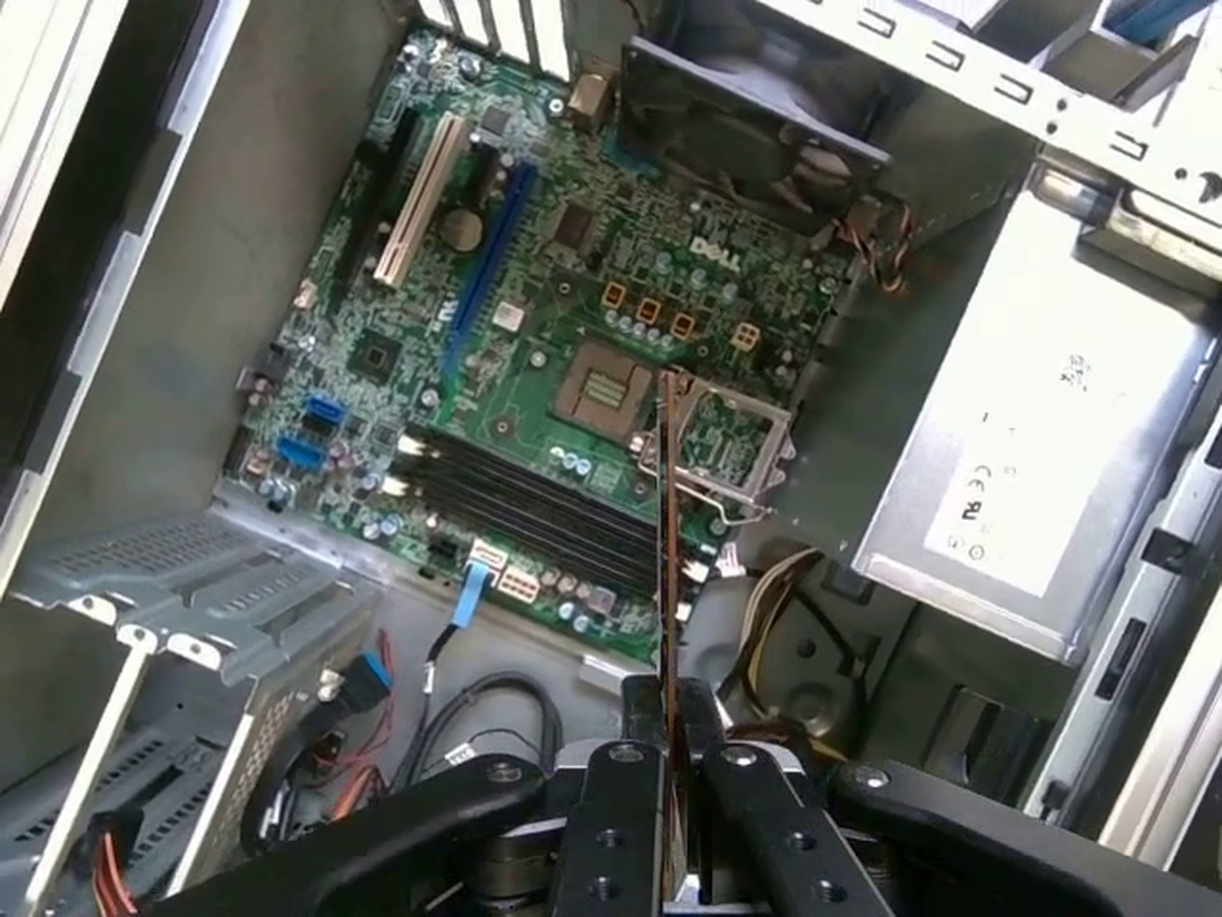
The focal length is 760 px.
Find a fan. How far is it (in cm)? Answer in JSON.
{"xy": [745, 104], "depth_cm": 23.4}
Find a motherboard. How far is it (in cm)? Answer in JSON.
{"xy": [451, 396], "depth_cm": 37.3}
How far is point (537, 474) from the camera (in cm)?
36.9
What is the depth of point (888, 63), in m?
0.22
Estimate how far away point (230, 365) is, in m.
0.34
